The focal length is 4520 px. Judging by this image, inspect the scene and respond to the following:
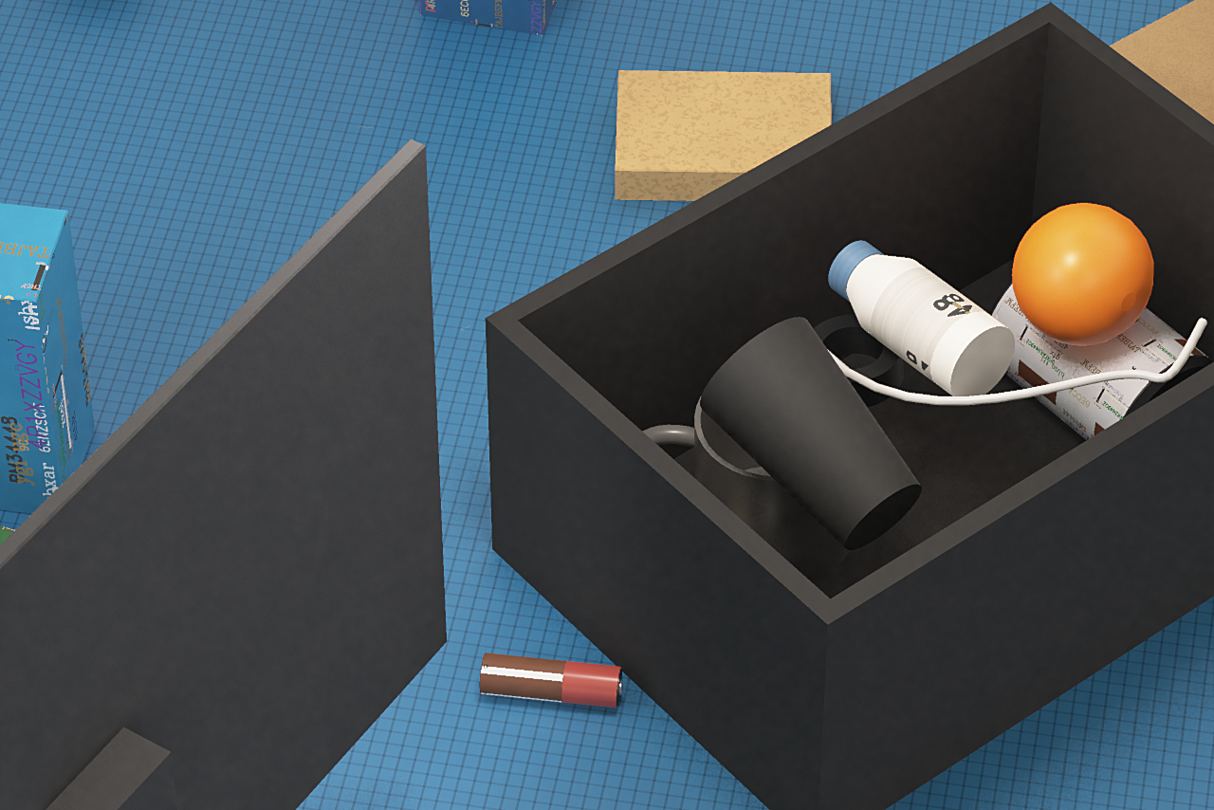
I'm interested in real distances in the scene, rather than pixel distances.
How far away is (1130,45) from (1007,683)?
0.50 metres

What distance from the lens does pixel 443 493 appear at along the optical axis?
2.39 meters

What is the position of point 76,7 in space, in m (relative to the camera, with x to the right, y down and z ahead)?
(-0.313, -0.234, 2.663)

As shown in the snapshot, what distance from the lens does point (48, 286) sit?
7.500ft

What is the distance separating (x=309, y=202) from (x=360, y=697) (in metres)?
0.50

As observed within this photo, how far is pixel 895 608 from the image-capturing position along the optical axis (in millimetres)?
2130

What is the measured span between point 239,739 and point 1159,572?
0.52 metres

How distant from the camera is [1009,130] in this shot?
2.43 m

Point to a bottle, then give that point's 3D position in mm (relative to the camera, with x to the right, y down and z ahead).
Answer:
[923,320], at (159, -43, 2269)

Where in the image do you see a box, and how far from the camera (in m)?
(708,127), 2.553 m

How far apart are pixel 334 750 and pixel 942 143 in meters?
0.51

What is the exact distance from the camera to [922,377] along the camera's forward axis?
244.4cm

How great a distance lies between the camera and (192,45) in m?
2.64

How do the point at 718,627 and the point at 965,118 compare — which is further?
the point at 965,118

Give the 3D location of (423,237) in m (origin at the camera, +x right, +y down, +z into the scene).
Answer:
(-0.080, -0.073, 1.974)

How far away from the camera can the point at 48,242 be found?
7.520 ft

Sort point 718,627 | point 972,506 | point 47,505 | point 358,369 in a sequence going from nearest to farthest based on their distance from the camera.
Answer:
1. point 47,505
2. point 358,369
3. point 718,627
4. point 972,506

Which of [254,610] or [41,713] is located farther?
[254,610]

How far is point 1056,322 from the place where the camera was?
232.2 cm
